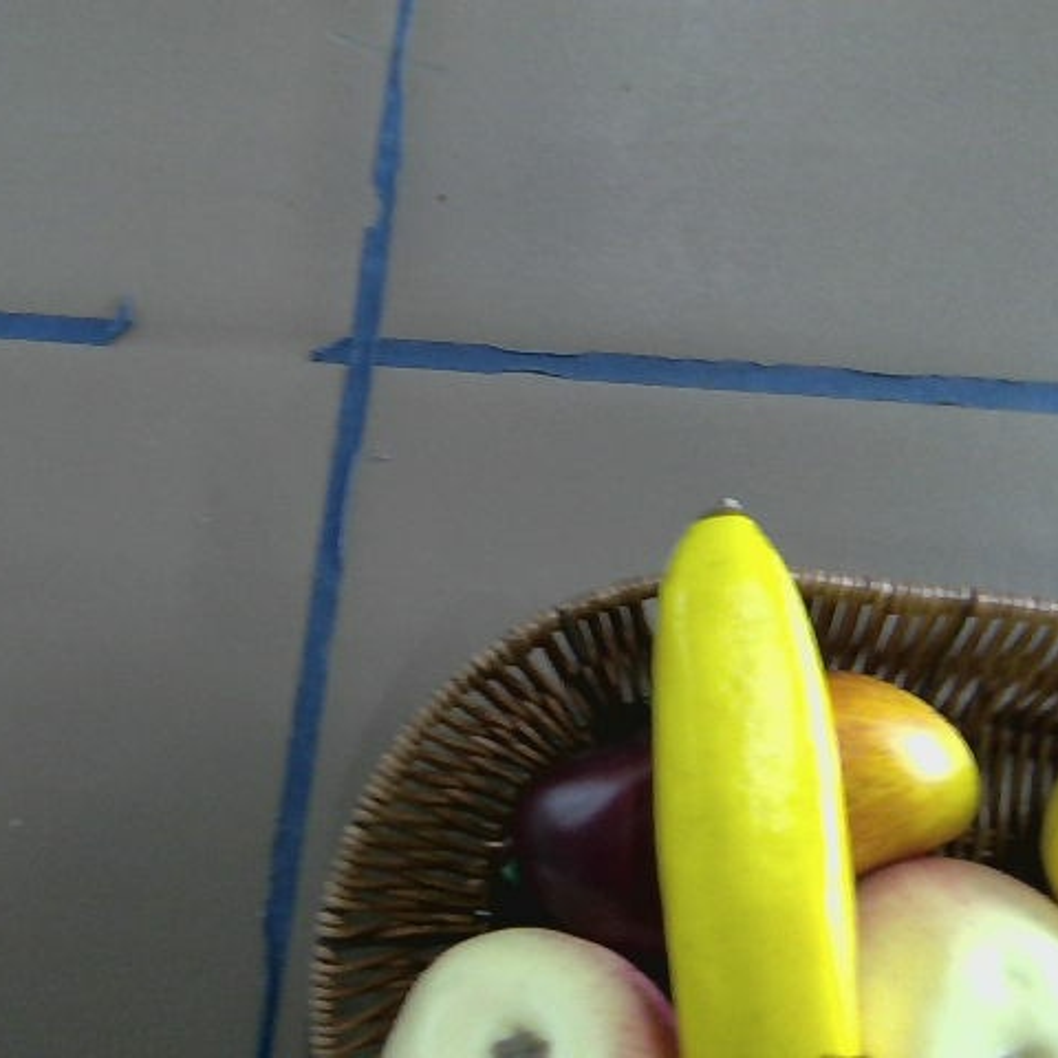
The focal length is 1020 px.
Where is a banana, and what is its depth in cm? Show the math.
Position in the image: (752, 821)
Endpoints: (656, 791), (838, 774)
Size in pixels = √((838 - 656)² + (791 - 774)²) = 183 px
True size ≈ 3.9 cm
Depth = focal length × true size / size in pixels = 1020 × 3.9 / 183 = 21.7 cm
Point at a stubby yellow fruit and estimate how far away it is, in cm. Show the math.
Position in the image: (909, 765)
Endpoints: (897, 688), (921, 851)
Size in pixels = √((921 - 897)² + (851 - 688)²) = 165 px
True size ≈ 4.2 cm
Depth = focal length × true size / size in pixels = 1020 × 4.2 / 165 = 26.0 cm
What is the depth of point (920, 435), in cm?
32.5
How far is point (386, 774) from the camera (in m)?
0.287
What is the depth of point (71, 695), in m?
0.351
